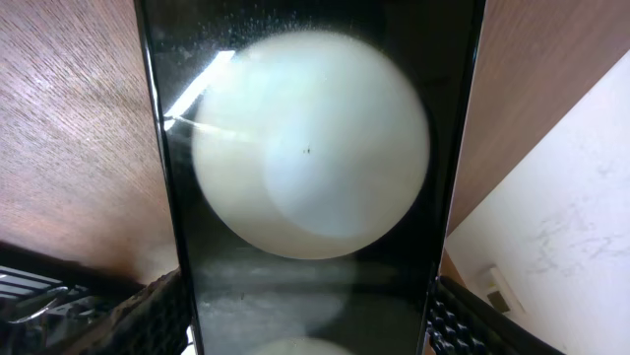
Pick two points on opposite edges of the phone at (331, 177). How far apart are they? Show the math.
Real size ≈ 7.2 cm
Opposite edges: (165, 177), (454, 177)
Size in pixels = 454 - 165 = 289 px
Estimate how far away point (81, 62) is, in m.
0.19
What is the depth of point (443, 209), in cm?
8.3
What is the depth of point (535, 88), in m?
0.39
